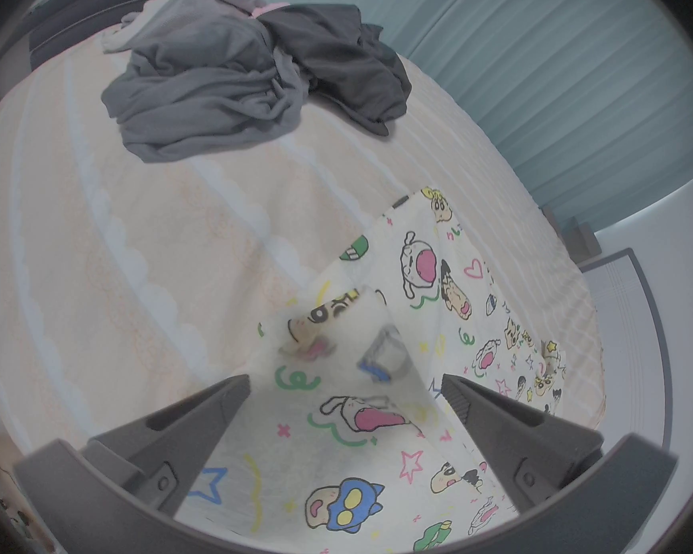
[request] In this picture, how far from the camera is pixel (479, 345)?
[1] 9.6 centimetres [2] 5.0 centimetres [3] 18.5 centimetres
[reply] 3
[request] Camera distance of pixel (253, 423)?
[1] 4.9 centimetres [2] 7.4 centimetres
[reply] 2
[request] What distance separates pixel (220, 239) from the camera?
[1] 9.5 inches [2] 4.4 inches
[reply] 2
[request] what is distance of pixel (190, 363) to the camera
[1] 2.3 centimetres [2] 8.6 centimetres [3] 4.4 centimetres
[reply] 2
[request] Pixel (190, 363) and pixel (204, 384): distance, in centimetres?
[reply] 1.3 centimetres.
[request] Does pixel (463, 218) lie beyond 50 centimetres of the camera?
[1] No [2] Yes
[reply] 1
